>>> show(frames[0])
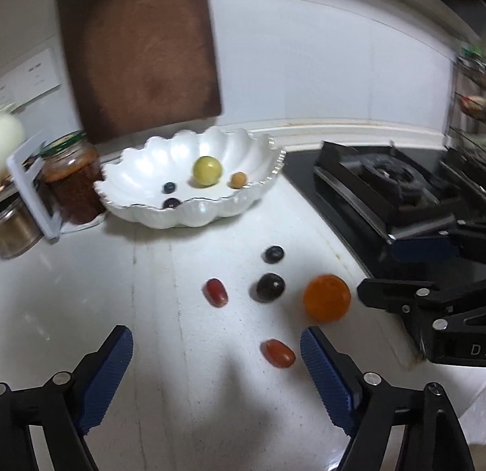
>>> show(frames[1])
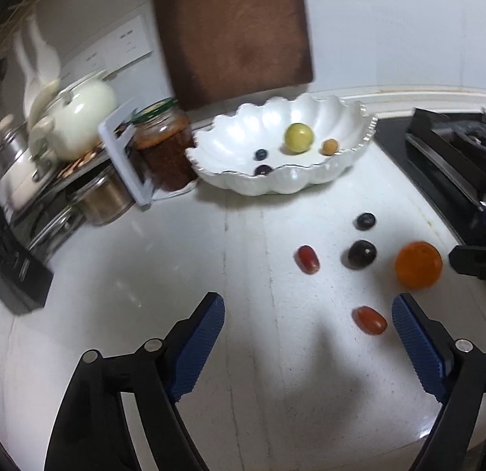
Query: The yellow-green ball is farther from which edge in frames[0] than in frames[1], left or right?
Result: Right
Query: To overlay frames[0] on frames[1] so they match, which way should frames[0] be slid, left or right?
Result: Right
